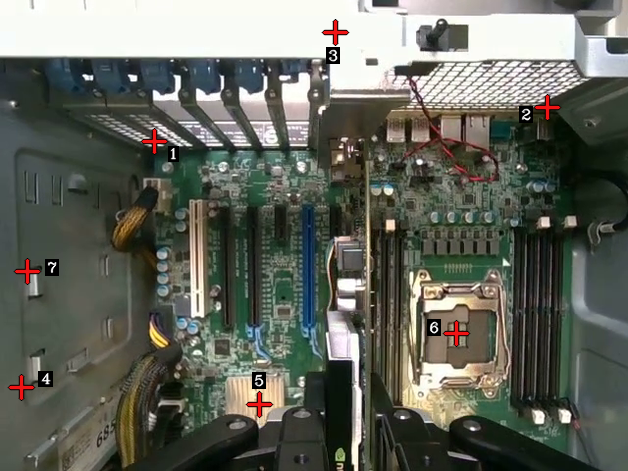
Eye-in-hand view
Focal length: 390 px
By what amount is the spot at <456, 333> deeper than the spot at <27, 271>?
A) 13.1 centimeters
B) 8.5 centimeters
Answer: A
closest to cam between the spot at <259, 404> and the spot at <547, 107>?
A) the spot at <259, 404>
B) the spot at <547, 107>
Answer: B
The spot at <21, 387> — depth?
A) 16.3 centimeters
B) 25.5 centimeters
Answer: A
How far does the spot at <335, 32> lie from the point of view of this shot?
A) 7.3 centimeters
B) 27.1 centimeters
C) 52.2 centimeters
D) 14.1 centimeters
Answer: D
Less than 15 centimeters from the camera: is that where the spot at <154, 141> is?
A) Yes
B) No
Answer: B
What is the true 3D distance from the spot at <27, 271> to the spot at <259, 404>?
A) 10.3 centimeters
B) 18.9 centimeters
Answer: B
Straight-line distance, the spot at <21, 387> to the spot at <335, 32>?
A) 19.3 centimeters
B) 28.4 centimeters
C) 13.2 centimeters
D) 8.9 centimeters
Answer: A
